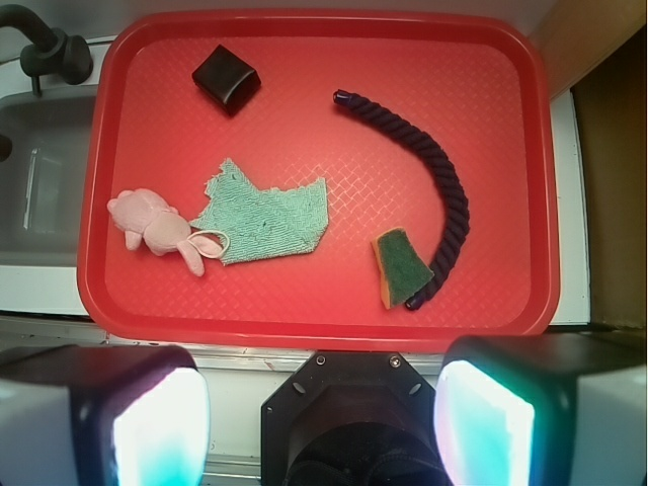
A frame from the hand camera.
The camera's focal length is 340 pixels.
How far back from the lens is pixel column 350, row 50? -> 303 mm
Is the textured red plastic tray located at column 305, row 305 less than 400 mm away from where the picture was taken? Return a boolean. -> true
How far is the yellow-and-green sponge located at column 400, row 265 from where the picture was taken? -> 273 mm
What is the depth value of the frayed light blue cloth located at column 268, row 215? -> 286 mm
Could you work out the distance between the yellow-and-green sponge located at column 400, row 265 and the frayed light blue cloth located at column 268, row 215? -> 118 mm
